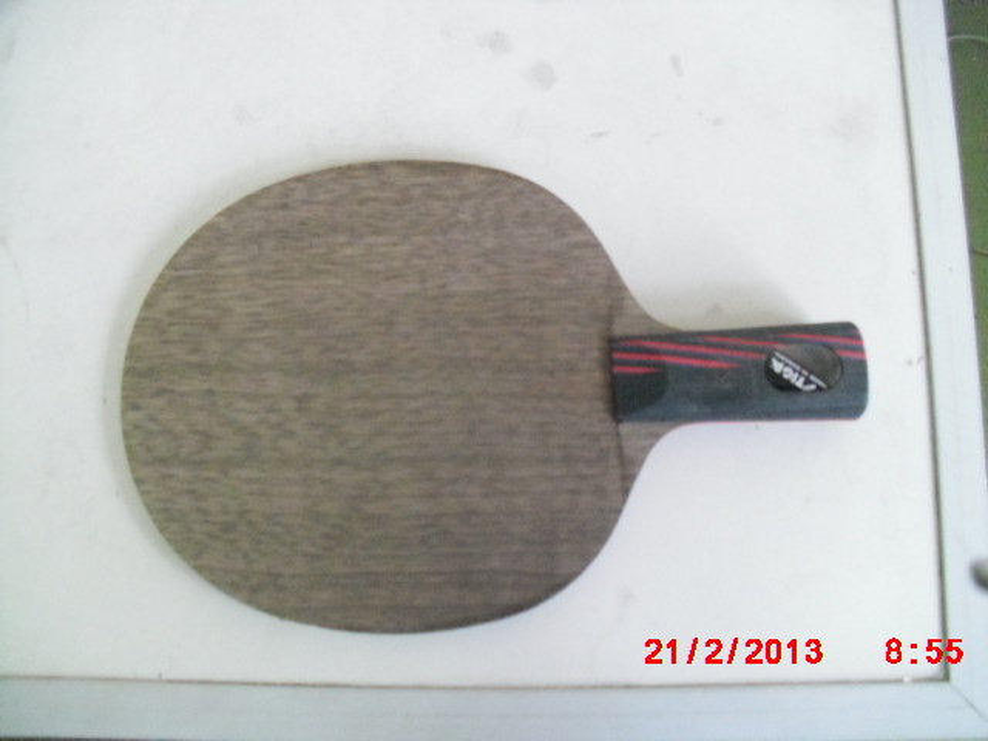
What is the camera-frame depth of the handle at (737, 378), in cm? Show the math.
Edges: (609, 375), (867, 369)
Real size parallel to the image plane: about 8.3 cm
Size in the image = sqrt((867 - 609)^2 + (375 - 369)^2) = 258 px
Focal length: about 1000 px
Depth = focal length * real size / size in the image = 1000 * 8.3 / 258 = 32.2 cm
